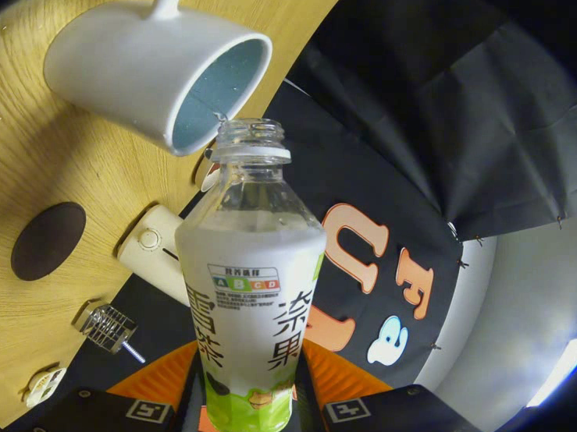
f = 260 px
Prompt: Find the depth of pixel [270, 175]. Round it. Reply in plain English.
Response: It's 4 in away.

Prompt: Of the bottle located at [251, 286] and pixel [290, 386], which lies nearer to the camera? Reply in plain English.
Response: It's the bottle located at [251, 286].

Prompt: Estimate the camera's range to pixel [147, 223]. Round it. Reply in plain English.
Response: Depth: 14 in.

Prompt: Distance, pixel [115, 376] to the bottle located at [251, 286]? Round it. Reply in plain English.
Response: The distance is about 28 in.

